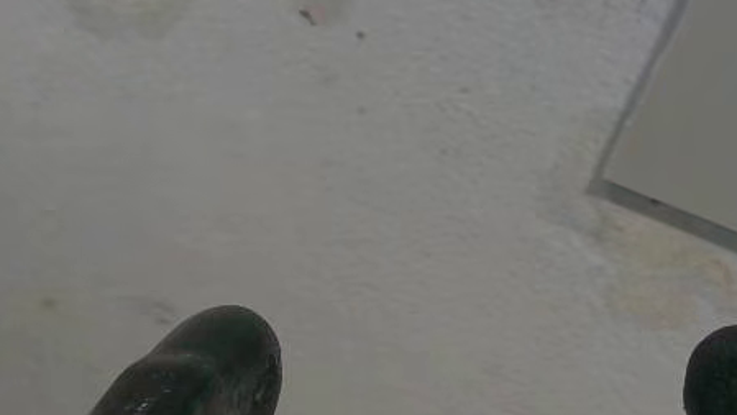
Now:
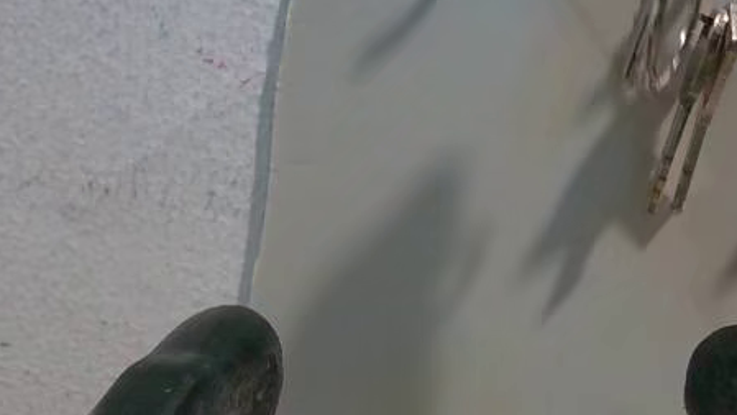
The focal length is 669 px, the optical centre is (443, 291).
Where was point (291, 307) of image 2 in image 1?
[673, 98]
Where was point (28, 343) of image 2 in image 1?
[480, 92]
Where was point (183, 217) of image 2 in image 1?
[617, 15]
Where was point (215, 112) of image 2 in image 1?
out of view
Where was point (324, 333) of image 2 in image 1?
[691, 125]
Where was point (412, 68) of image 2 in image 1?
out of view
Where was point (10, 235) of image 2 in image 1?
[498, 10]
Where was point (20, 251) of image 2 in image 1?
[499, 23]
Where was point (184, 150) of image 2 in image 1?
out of view
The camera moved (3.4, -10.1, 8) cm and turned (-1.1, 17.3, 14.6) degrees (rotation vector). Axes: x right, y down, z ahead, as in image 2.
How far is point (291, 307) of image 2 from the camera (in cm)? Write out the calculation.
In image 1: (673, 98)
Lens distortion: small
With the camera's turn undone = (673, 98) rotated by (1.1, -17.3, -14.6) degrees = (411, 68)
Disparity in y = 68 - 307 = -239 px
Pixels from centre = 68 - 291 = -223 px
Depth = (focal length * move down - pixels from centre * move ahead) / disparity = (669 * (-10.1) - (-223) * 8) / (-239) = (-6756.9 - (-1784)) / (-239) = -4972.9 / (-239) = 20.8 cm
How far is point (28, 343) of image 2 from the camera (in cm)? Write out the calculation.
In image 1: (480, 92)
Lens distortion: small
With the camera's turn undone = (480, 92) rotated by (1.1, -17.3, -14.6) degrees = (220, 93)
Disparity in y = 93 - 343 = -250 px
Pixels from centre = 93 - 291 = -198 px
Depth = (focal length * move down - pixels from centre * move ahead) / disparity = (669 * (-10.1) - (-198) * 8) / (-250) = (-6756.9 - (-1584)) / (-250) = -5172.9 / (-250) = 20.7 cm
